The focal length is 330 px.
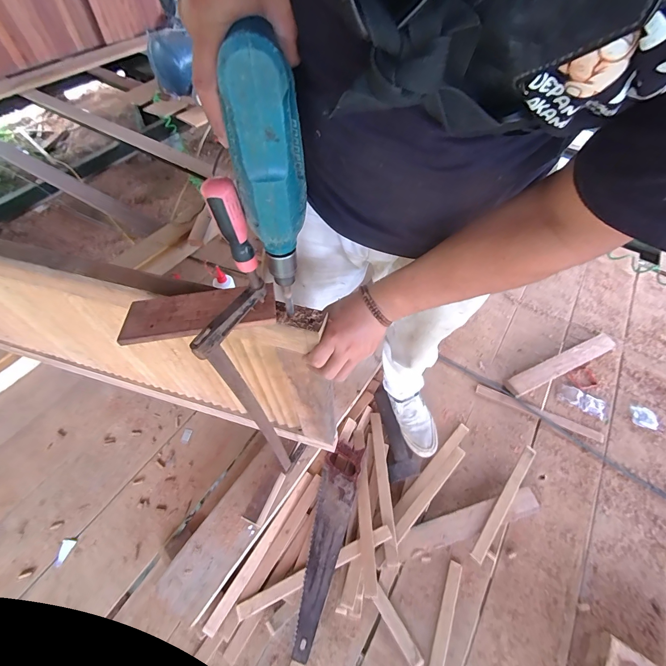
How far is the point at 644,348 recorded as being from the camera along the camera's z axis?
3.930 ft

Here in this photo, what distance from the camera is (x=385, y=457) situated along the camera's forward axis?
95.1 centimetres

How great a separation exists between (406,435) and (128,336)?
2.614 feet

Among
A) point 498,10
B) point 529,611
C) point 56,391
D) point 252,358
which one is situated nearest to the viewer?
point 498,10

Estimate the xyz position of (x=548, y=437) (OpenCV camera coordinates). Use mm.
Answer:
(666, 324, 1024)

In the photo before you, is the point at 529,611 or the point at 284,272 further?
the point at 529,611

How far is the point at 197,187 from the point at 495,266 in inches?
108.31

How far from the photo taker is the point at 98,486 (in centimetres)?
89.8

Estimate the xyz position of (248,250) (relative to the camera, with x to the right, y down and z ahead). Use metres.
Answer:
(-0.089, -0.087, 0.348)

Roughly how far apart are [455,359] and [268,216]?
1.05 metres

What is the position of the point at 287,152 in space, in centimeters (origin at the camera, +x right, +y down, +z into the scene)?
(-3.6, -14.2, 26.1)

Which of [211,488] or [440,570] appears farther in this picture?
[211,488]

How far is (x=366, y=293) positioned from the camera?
431mm

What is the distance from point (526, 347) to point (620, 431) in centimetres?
36.0

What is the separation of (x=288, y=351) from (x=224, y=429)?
2.112 ft

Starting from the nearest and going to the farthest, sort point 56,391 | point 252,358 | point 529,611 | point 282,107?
1. point 282,107
2. point 252,358
3. point 529,611
4. point 56,391

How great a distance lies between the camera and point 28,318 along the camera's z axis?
2.427 feet

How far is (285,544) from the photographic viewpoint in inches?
32.24

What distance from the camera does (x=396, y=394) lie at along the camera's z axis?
970mm

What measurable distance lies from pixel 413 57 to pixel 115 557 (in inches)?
43.80

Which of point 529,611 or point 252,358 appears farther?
point 529,611

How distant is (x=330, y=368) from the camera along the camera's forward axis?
0.43 m

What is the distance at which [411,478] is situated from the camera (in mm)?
937
